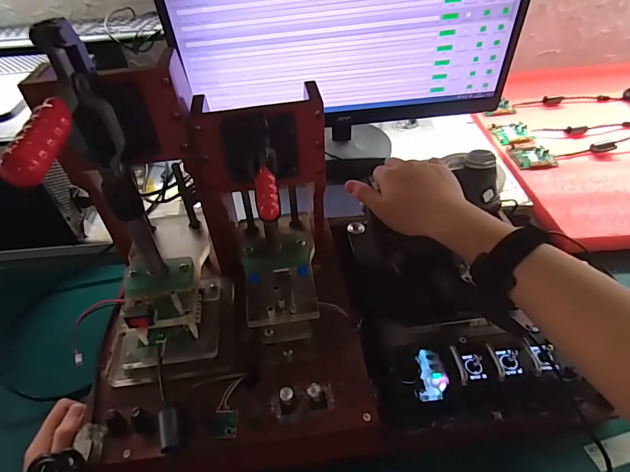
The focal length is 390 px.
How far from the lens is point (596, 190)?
1.916 feet

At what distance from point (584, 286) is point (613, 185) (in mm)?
388

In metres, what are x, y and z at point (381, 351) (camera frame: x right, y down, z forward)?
(0.061, 0.109, 0.385)

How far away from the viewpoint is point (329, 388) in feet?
1.159

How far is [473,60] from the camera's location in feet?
1.891

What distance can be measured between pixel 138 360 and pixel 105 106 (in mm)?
230

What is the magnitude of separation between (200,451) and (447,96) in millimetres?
583

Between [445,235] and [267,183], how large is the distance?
19.7cm

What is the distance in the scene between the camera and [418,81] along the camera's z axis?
1.969 feet

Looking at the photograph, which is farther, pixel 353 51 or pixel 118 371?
pixel 353 51

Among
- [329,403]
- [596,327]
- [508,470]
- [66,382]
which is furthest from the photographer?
[66,382]

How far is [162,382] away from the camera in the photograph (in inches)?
13.29

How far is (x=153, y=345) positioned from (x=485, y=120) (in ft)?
2.176

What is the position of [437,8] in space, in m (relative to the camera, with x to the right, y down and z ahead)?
(0.164, -0.310, 0.518)

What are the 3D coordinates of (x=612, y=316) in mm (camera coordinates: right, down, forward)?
(202, 54, 285)

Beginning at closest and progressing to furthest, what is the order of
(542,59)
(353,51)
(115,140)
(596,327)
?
1. (115,140)
2. (596,327)
3. (353,51)
4. (542,59)

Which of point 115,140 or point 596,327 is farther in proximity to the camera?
point 596,327

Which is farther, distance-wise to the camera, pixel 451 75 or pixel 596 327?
pixel 451 75

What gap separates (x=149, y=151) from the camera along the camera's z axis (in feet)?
0.990

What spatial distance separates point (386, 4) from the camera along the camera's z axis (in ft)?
1.707

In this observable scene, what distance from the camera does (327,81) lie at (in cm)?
60.9

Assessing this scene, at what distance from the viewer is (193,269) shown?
36.3 cm

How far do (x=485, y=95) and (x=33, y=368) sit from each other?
0.729m
